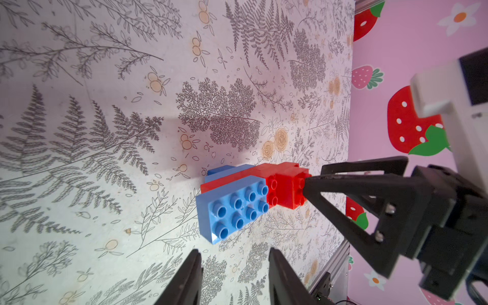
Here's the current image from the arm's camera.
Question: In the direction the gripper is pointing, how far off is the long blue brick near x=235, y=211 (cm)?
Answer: Counting only the direction the gripper points, the long blue brick near x=235, y=211 is ahead of the jaw tips by 4.0 centimeters.

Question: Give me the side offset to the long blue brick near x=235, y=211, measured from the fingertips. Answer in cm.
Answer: The TCP must translate sideways to align with the long blue brick near x=235, y=211, by 0.2 centimeters to the left.

